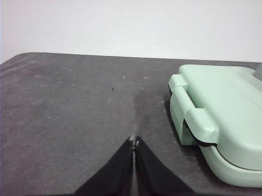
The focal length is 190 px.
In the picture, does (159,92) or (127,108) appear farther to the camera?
(159,92)

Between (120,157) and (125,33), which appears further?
(125,33)

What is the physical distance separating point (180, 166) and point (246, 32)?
65.1 cm

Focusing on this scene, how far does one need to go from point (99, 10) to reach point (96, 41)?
0.337 ft

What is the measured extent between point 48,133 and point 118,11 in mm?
485

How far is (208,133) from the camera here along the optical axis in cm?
22.4

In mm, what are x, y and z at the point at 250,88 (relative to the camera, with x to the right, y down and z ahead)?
(193, -16, 310)

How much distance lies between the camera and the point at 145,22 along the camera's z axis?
657 mm

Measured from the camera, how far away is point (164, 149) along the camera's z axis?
0.30 meters

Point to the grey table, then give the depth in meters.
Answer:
[74, 102], 0.402 meters

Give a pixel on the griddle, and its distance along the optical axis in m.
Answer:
(221,118), 0.232 m

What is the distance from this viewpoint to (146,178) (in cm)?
7.5

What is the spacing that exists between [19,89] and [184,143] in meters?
0.39

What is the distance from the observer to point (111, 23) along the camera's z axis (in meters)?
0.65

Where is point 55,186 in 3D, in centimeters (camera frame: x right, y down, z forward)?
(-9.8, 11.0, 23.2)

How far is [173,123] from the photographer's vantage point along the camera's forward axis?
35.9 cm

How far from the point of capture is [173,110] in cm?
33.3

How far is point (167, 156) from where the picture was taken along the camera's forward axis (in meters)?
0.29

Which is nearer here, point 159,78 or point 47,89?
point 47,89
